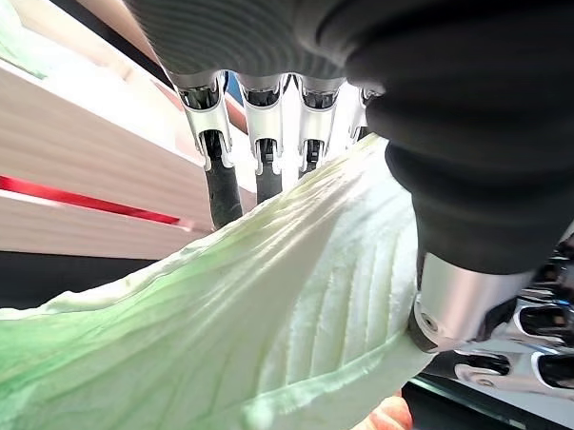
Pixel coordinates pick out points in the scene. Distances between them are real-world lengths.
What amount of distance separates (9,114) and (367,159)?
0.24 meters

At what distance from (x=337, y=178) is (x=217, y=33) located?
0.305ft

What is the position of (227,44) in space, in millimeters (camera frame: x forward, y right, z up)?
(68, -13, 38)

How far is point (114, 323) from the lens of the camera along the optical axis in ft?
0.38

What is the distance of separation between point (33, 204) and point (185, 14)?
0.27m

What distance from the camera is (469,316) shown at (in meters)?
0.08

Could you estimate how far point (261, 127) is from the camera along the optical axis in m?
0.15

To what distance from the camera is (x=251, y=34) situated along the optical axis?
0.06 meters

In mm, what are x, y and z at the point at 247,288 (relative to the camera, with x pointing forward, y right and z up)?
(119, -16, -30)

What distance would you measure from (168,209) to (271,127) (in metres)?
0.25

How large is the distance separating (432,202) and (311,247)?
0.220ft

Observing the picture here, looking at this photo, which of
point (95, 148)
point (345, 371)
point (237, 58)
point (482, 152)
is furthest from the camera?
point (95, 148)

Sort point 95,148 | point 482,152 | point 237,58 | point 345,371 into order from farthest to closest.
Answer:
point 95,148 → point 345,371 → point 237,58 → point 482,152

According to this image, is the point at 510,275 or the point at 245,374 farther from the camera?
the point at 245,374

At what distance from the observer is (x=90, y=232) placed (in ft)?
1.01

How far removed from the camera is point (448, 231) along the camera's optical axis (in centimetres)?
6.9

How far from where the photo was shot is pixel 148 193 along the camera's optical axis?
1.060 feet

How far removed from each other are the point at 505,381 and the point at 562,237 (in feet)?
0.35

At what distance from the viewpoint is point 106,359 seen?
10.8 centimetres

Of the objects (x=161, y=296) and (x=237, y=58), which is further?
(x=161, y=296)

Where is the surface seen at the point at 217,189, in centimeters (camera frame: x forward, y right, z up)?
(15.1, -3.5, 1.2)

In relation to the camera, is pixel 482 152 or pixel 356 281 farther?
pixel 356 281

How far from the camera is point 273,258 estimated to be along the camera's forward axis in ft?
0.41
